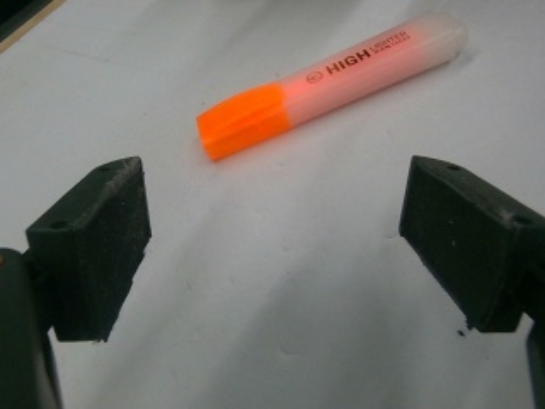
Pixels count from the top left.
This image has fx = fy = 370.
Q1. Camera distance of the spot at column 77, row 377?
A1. 13 cm

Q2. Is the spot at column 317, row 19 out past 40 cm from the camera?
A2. nope

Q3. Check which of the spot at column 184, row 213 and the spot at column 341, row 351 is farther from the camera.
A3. the spot at column 184, row 213

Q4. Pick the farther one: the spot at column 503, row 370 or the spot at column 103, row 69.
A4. the spot at column 103, row 69

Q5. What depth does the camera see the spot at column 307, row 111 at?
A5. 16 cm

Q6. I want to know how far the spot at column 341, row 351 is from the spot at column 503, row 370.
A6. 4 cm

